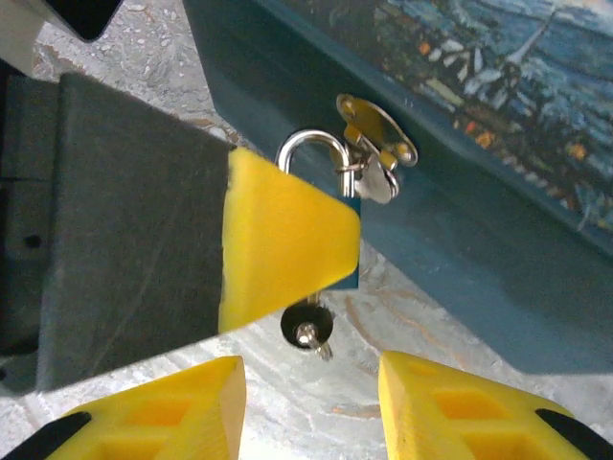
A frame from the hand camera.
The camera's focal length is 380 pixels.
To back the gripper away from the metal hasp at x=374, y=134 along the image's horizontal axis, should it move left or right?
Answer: left
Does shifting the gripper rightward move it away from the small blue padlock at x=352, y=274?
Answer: no
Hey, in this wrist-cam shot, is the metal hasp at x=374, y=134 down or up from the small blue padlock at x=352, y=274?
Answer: up
